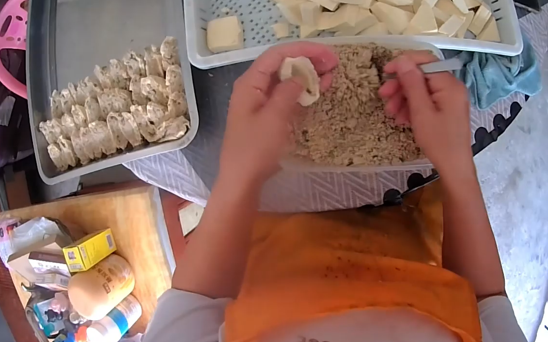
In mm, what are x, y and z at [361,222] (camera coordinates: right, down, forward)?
(121, 69, 395)

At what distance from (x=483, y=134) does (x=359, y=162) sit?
0.732 feet

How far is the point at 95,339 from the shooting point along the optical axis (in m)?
0.484

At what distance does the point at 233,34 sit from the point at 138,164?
240mm

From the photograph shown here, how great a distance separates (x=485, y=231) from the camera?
0.269m

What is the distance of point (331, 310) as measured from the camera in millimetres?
189

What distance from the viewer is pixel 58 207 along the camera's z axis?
63.7cm

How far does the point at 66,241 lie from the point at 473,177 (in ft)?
2.382

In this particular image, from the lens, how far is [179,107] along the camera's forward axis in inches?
14.88

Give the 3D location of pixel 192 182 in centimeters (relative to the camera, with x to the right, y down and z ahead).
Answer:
(-11.9, 1.6, 42.6)

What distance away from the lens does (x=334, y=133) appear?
327mm

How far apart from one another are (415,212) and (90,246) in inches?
24.04

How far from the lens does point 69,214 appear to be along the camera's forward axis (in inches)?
24.69

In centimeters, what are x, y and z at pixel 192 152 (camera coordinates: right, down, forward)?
(-11.7, -2.9, 41.7)

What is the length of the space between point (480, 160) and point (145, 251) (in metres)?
1.151

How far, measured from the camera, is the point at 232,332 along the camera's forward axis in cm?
20.8

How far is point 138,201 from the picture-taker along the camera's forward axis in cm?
59.9

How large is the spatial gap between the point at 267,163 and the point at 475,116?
32.6 cm
